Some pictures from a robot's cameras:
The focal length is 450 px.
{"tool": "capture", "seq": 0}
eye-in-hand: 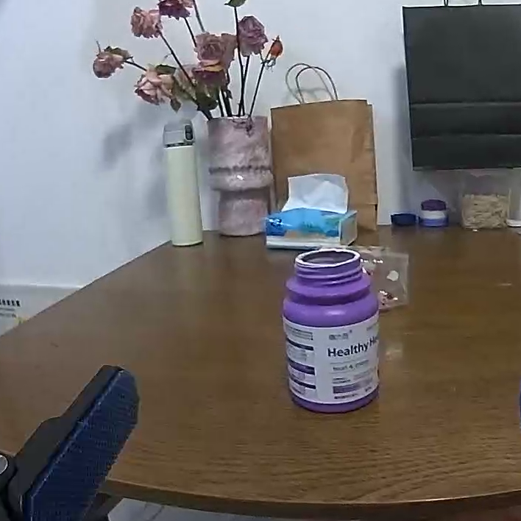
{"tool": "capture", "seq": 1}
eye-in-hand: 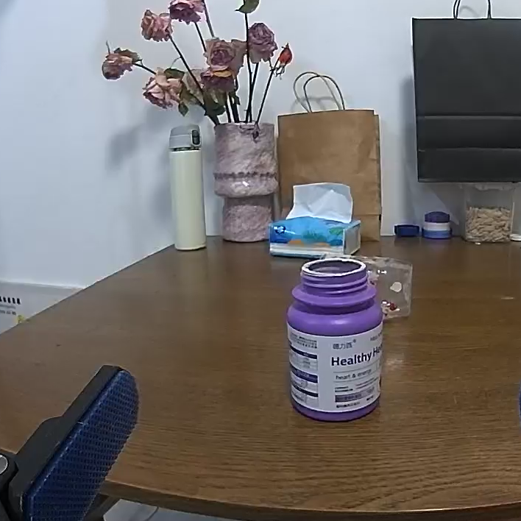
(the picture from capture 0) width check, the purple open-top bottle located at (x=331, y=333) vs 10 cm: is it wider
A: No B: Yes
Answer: A: No
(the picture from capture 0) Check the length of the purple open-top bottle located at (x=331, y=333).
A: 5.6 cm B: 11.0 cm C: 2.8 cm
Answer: B: 11.0 cm
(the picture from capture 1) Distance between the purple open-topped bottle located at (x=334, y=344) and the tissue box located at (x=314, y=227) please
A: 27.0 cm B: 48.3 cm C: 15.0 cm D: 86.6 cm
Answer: B: 48.3 cm
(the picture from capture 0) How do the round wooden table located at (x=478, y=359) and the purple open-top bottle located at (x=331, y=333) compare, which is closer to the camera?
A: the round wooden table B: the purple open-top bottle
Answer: B: the purple open-top bottle
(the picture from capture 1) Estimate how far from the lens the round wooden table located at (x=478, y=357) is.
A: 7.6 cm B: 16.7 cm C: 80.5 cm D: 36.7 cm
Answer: D: 36.7 cm
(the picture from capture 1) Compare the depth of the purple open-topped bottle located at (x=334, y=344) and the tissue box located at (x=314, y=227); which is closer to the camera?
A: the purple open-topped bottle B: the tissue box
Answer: A: the purple open-topped bottle
